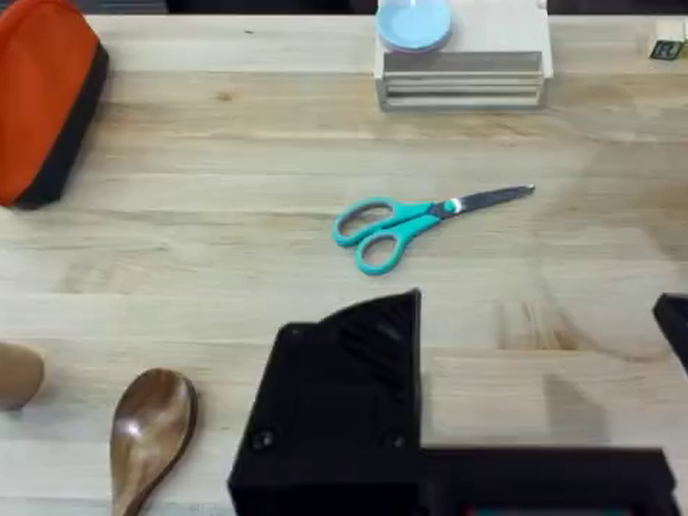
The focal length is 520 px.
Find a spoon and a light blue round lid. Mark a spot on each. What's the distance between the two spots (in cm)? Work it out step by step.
Spoon: pixel (158, 403), depth ≈ 45.5 cm
Light blue round lid: pixel (413, 20), depth ≈ 54.3 cm
Offset in the image plane ≈ 43.5 cm
Depth offset = 54.3 - 45.5 = 8.8 cm
Distance = √(offset in the image plane² + depth offset²) = √(43.5² + 8.8²) = 44.4 cm
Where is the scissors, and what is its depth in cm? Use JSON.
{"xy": [416, 217], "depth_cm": 52.5}
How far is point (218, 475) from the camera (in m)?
0.451
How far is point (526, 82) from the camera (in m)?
0.549
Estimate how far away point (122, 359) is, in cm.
49.1
